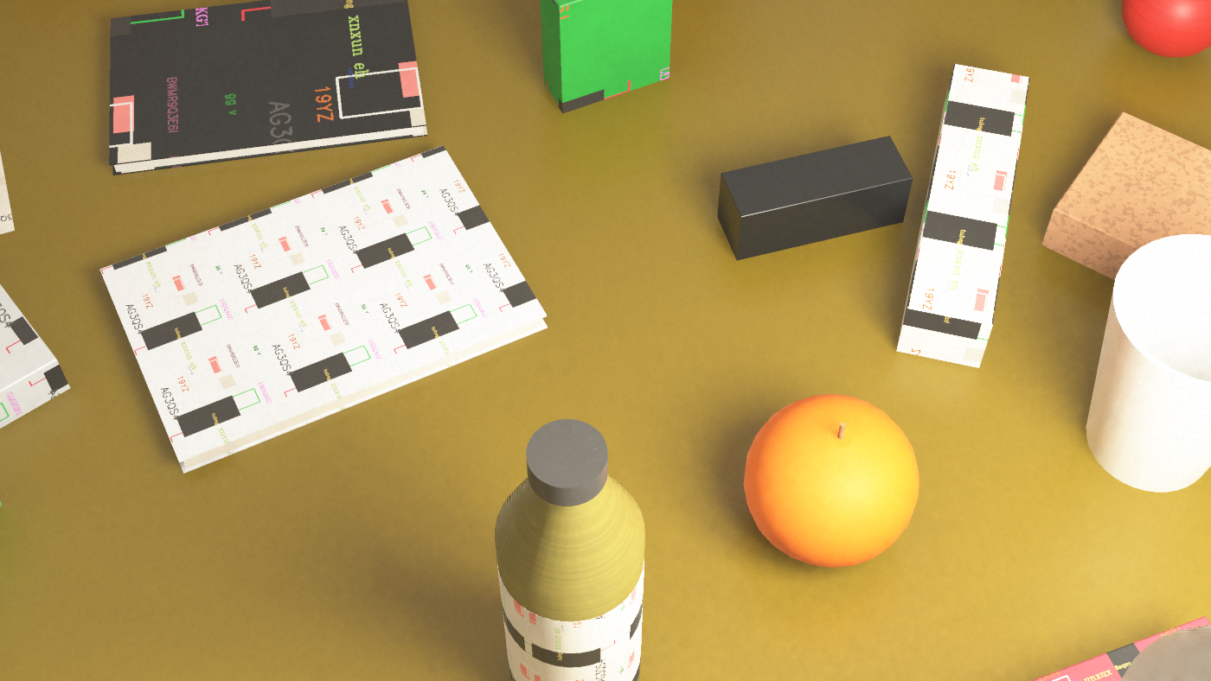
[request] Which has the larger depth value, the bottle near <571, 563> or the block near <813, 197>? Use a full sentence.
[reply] Of the bottle near <571, 563> and the block near <813, 197>, the one sitting further away is the block.
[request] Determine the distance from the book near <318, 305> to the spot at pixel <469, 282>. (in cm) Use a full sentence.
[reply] Measured in 3D, the distance from the book near <318, 305> to the spot at pixel <469, 282> is 8.1 centimeters.
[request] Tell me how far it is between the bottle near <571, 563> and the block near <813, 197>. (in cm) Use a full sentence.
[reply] The direct distance between the bottle near <571, 563> and the block near <813, 197> works out to 32.9 centimeters.
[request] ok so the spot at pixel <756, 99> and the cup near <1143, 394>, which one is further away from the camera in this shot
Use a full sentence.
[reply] Of the two, the spot at pixel <756, 99> and the cup near <1143, 394>, the farther is the spot at pixel <756, 99>.
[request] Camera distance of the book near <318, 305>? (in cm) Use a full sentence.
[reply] The estimated depth of the book near <318, 305> from the camera is 85.9 centimeters.
